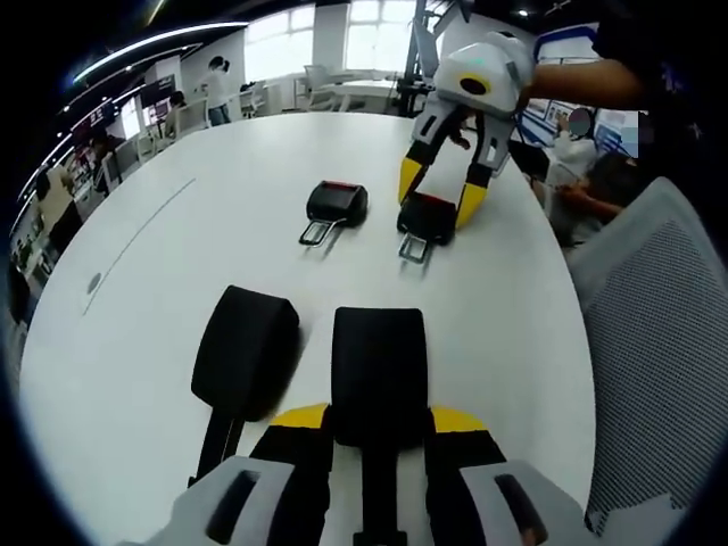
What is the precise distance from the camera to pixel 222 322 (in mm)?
123

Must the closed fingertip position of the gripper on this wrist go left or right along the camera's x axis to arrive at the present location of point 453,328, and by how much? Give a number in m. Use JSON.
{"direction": "right", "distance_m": 0.053}

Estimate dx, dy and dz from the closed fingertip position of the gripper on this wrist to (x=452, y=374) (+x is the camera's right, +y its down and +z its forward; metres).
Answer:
(0.047, -0.003, 0.031)

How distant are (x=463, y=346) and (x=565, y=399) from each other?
10.4cm

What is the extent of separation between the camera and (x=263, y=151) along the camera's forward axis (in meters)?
0.353

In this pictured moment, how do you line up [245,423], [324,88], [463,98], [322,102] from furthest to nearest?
[322,102]
[324,88]
[463,98]
[245,423]

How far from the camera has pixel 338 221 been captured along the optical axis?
0.213m

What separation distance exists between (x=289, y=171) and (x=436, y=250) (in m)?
0.236

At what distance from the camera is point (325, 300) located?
17.4cm

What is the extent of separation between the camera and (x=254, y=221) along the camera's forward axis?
226 mm

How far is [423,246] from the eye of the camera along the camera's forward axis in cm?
21.1

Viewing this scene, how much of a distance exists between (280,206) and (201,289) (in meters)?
0.125

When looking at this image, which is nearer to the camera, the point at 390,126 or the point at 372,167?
the point at 372,167

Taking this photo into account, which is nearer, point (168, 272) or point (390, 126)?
point (168, 272)

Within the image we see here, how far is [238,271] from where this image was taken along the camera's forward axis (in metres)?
0.185

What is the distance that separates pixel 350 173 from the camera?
0.293m

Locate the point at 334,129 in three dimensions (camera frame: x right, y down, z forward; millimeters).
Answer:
(-86, -348, 432)

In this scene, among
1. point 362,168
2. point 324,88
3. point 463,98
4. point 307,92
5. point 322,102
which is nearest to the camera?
point 463,98

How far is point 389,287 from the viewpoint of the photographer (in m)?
0.185

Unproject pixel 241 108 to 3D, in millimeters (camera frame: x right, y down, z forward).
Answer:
(-2102, -2865, 2551)

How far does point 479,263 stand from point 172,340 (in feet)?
0.909

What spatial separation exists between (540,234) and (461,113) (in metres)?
0.176

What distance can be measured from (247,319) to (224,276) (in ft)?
0.277

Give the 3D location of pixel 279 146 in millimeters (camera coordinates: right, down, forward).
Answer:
(-179, -269, 366)

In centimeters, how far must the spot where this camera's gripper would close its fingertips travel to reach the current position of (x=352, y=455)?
3.9

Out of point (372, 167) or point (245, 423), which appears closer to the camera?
point (245, 423)

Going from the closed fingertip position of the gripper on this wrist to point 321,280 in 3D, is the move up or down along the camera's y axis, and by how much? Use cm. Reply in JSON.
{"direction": "up", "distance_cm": 6.6}
